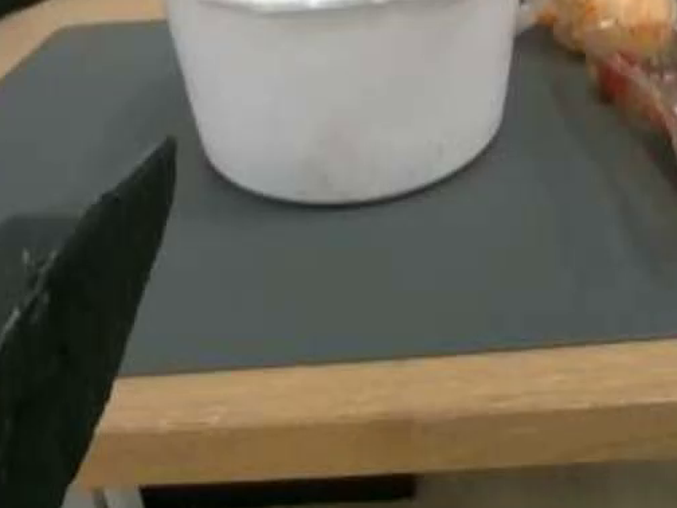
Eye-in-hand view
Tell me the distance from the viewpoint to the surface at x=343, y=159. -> ~32.6 cm.
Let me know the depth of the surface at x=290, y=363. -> ~27.1 cm.
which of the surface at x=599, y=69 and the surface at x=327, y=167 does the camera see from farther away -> The surface at x=599, y=69.
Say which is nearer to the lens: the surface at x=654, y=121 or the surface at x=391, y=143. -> The surface at x=391, y=143.
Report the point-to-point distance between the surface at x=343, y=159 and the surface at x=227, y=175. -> ~7.2 cm.
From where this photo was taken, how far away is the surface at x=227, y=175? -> ~36.2 cm.
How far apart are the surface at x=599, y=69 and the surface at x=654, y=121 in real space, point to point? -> ~5.5 cm.
